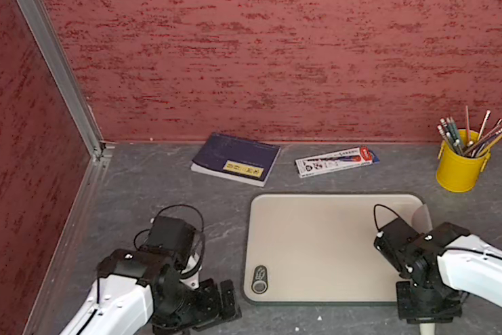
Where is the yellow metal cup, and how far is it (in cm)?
(452, 172), 112.1 cm
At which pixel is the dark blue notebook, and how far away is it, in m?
(238, 159), 1.185 m
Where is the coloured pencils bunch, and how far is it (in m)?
(468, 139), 1.115 m
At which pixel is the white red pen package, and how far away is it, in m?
(307, 166), 1.174 m
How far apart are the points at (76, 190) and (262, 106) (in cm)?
49.9
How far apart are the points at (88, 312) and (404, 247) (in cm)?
43.7
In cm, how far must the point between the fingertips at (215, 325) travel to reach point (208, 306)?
10.3
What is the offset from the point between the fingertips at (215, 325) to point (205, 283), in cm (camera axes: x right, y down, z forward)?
-0.1, -8.3, -7.1
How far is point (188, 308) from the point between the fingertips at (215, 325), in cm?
13.7
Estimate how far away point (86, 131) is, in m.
1.232
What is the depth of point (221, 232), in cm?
107.3
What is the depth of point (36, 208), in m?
1.014
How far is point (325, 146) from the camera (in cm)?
123.3
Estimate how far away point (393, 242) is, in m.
0.756
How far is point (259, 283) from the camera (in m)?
0.985
